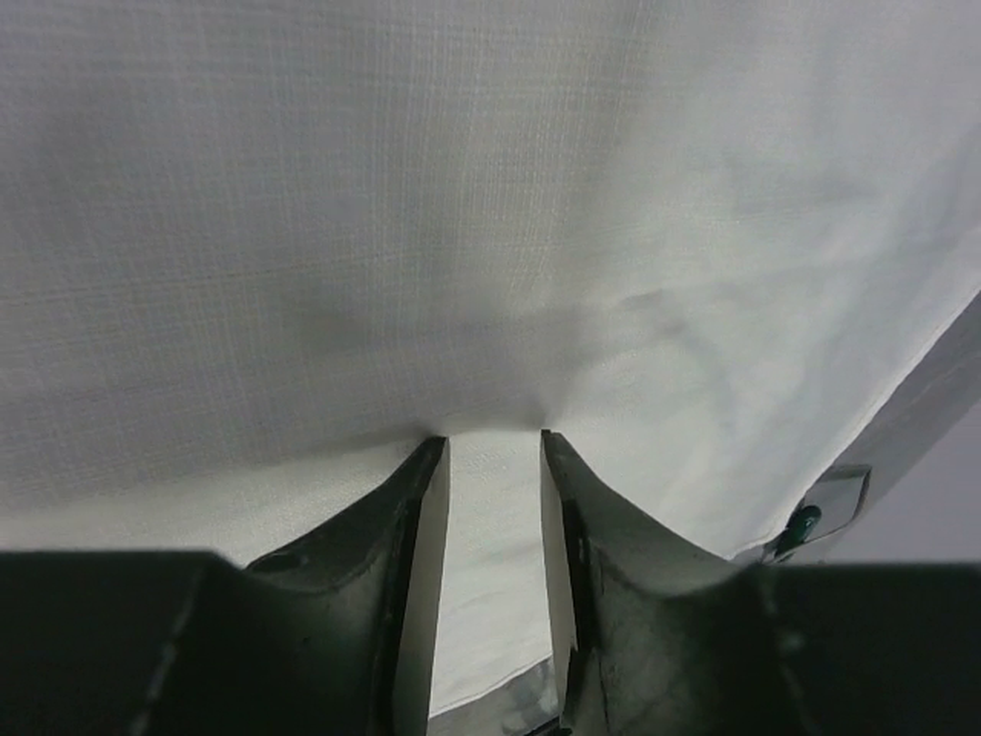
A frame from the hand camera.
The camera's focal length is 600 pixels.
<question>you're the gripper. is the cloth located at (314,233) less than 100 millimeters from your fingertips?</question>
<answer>yes</answer>
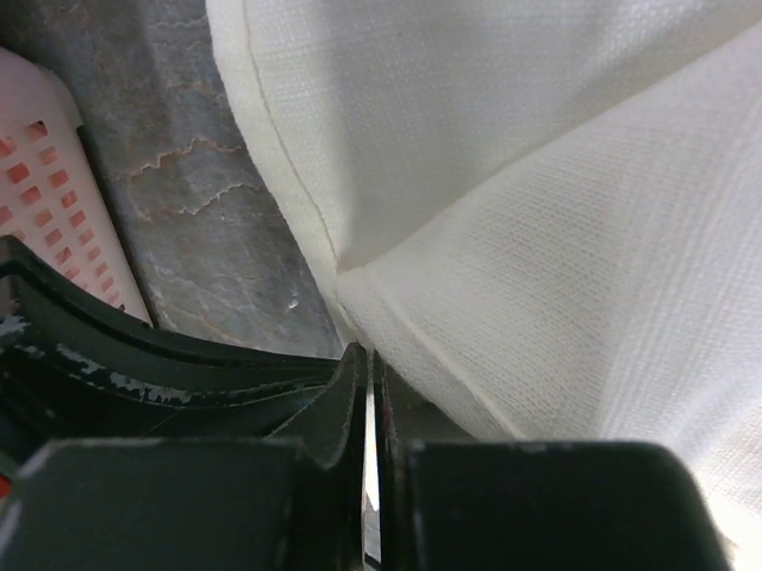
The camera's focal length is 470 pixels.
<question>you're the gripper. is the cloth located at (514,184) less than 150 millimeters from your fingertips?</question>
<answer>yes</answer>
